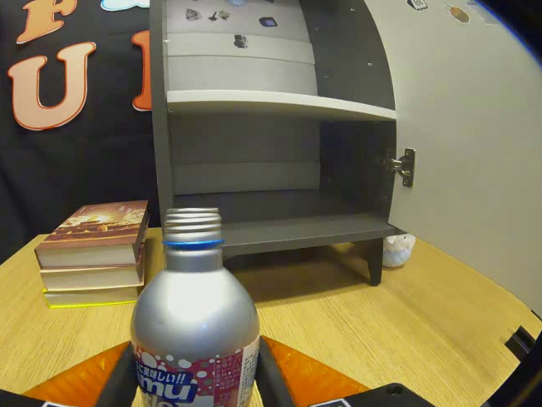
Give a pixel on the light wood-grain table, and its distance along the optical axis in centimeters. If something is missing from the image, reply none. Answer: (395,330), 34 cm
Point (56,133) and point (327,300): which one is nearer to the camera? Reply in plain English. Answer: That would be point (327,300).
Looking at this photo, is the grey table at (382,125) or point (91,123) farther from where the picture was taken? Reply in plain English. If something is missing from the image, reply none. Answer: none
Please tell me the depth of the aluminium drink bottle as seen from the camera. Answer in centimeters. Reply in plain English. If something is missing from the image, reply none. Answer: It's about 9 cm away.
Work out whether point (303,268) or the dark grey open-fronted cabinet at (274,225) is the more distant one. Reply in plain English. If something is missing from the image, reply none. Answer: Farther: point (303,268)
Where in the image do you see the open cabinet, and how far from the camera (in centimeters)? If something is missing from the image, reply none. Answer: (274,105), 34 cm
